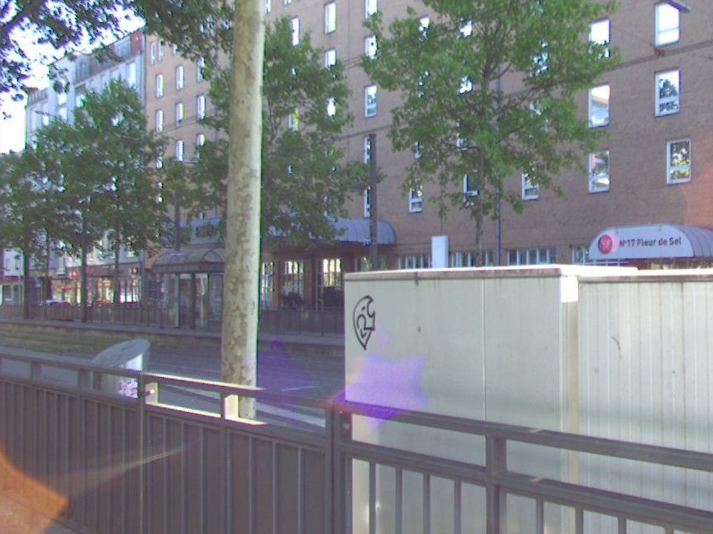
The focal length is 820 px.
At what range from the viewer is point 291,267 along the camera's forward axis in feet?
173

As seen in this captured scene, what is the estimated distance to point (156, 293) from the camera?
223ft

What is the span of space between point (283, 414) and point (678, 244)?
21.4m

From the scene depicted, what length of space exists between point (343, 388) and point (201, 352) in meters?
12.3

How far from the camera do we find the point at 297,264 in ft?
171

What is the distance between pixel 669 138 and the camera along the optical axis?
3105cm

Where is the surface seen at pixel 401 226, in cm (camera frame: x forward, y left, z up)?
(4395, -248, 214)

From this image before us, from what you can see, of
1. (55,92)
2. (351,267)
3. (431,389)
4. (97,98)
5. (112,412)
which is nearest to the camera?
(351,267)

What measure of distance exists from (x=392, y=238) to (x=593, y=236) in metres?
13.3

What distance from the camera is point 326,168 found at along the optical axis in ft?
99.4

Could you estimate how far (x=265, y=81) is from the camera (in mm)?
4504

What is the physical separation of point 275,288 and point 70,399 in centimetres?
4244

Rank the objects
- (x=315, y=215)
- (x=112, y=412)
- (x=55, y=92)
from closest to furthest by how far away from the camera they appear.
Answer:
1. (x=112, y=412)
2. (x=55, y=92)
3. (x=315, y=215)

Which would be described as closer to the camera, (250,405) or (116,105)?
(250,405)

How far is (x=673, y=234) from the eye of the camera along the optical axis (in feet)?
91.1

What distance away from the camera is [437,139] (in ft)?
68.6

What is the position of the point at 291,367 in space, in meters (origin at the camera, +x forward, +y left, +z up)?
(19.71, 1.46, -2.32)

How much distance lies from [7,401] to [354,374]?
12.4m

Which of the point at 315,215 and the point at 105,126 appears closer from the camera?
the point at 315,215

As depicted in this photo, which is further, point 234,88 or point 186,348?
point 186,348

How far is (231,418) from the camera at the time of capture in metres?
9.87

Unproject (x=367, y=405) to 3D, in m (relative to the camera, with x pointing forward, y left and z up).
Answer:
(12.26, -0.17, -2.00)

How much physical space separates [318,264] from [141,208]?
35.8ft
